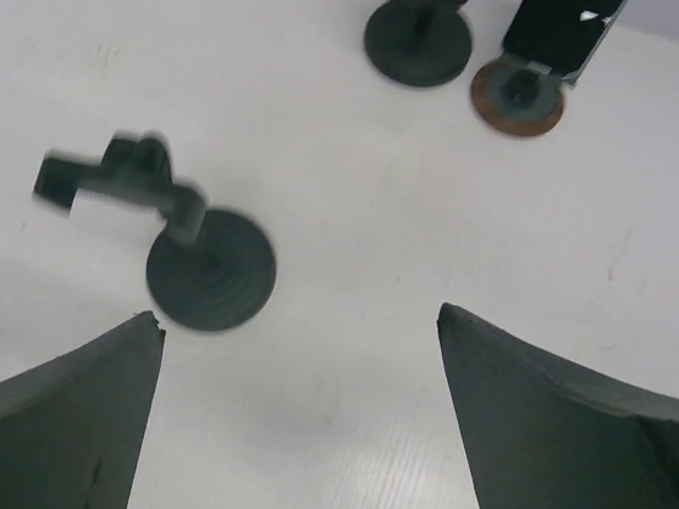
- Is the stand at column 418, row 43 sitting left or right of the fingertips? Tell me briefly.
- Right, no doubt.
- Is the black phone at column 573, row 3 sitting left or right of the fingertips? Tell me briefly.
- Right, no doubt.
- How much approach distance remains between the fingertips and the stand at column 418, row 43 in m? A rough figure will do. Tell me briefly.
- Estimated 0.39 m.
- Along the gripper's axis, how far is the black phone at column 573, row 3 ahead of the jaws in m? A rough figure will do. Tell me briefly.
- Something like 0.32 m.
